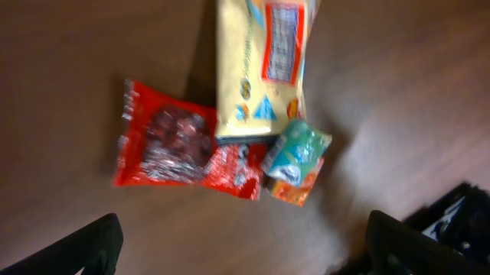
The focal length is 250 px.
Q: What depth would a depth sensor at the camera report for the red plastic packet at (167, 142) in cm?
A: 25.9cm
Q: In order to align with the red plastic packet at (167, 142), should the arm translate left or right?
A: left
